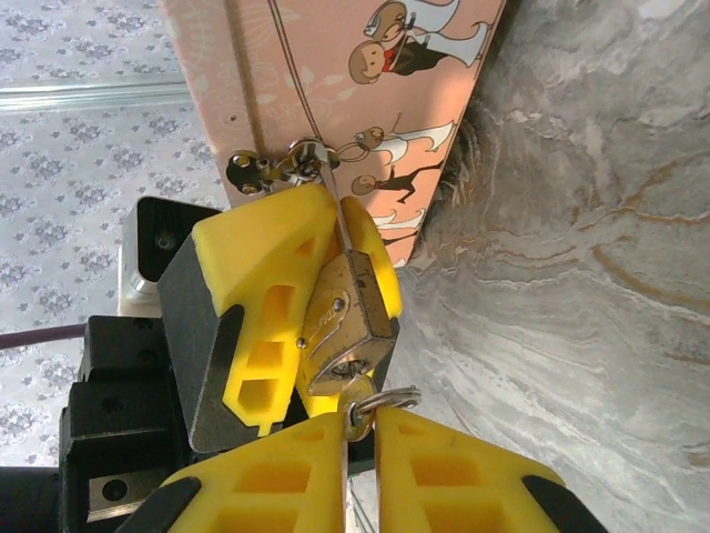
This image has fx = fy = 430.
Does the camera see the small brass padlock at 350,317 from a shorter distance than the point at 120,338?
yes
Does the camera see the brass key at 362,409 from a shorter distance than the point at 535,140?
yes
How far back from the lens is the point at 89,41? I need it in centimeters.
65.4 cm
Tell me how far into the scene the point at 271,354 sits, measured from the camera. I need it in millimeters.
112 mm
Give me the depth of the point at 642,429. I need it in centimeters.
10.3 cm
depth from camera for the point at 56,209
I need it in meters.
0.714 m
